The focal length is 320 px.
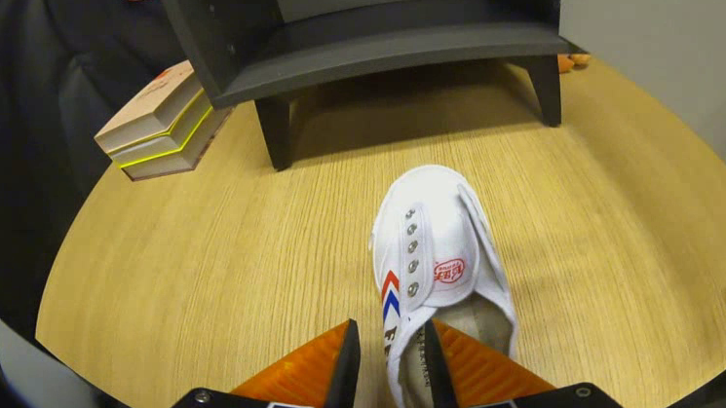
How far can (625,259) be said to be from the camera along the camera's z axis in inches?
6.87

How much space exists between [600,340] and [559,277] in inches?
2.43

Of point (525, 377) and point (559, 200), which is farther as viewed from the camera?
point (559, 200)

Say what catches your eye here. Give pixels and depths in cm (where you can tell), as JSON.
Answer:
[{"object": "white canvas shoe", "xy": [435, 251]}, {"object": "shoe cabinet", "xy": [386, 42], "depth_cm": 24.4}]

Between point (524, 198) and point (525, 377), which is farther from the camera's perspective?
point (524, 198)

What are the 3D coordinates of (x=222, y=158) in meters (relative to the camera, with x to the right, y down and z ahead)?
(-0.180, -0.065, 0.376)

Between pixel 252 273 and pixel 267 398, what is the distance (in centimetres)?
17.5

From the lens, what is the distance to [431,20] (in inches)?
10.95

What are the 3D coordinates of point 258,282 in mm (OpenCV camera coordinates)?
(-84, 72, 240)

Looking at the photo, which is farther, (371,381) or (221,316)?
(221,316)

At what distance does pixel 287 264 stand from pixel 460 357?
0.559 feet

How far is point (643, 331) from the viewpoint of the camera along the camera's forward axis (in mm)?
135

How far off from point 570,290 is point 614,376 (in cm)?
8.1

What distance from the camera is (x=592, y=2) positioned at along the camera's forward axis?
14.3cm

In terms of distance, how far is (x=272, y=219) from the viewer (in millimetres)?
282

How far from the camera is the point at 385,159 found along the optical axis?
0.989ft

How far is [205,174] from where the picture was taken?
362 millimetres

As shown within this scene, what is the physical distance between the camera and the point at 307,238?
26.0 centimetres
